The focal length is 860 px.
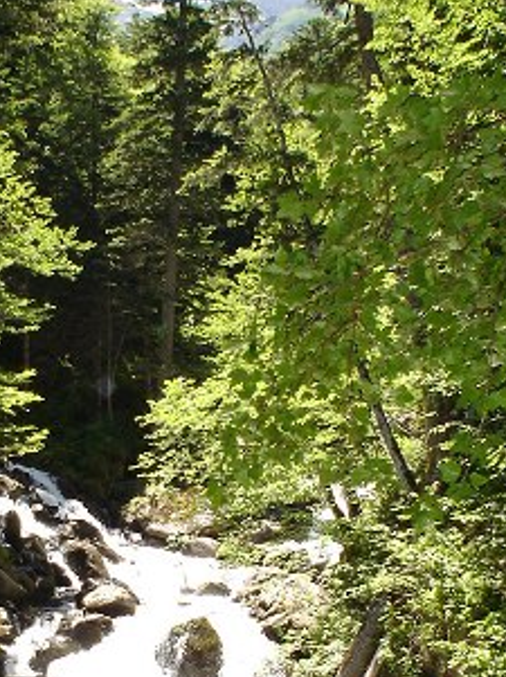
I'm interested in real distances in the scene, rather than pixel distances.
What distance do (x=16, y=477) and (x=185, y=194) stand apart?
34.4ft

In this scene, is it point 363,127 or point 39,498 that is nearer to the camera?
point 363,127

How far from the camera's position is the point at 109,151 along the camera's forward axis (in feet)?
102

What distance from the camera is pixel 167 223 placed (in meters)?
27.8

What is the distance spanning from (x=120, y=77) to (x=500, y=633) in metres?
29.0

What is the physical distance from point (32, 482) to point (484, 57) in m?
17.8

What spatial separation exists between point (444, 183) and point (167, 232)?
2515 cm

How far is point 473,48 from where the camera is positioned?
9392 mm

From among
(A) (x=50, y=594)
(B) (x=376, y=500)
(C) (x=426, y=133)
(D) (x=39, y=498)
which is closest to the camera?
(C) (x=426, y=133)

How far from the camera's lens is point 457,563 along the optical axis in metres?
8.35

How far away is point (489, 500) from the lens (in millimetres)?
8817

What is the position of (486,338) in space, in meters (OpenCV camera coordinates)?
(0.71, 0.02, 2.85)

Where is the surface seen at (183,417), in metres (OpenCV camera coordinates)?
(-0.91, 1.04, 11.23)

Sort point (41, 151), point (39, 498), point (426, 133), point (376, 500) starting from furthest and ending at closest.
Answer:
point (41, 151)
point (39, 498)
point (376, 500)
point (426, 133)

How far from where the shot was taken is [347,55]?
53.3 ft

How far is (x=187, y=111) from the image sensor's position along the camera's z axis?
2786 centimetres

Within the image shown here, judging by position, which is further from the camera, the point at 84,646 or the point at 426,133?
the point at 84,646

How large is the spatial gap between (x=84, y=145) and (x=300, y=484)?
76.6ft

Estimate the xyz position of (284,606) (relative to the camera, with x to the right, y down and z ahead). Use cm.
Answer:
(55, 452, 1427)

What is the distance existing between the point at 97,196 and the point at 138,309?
4051mm

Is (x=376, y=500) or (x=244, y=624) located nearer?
(x=376, y=500)

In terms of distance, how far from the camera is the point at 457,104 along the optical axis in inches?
100.0

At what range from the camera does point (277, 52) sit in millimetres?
18810
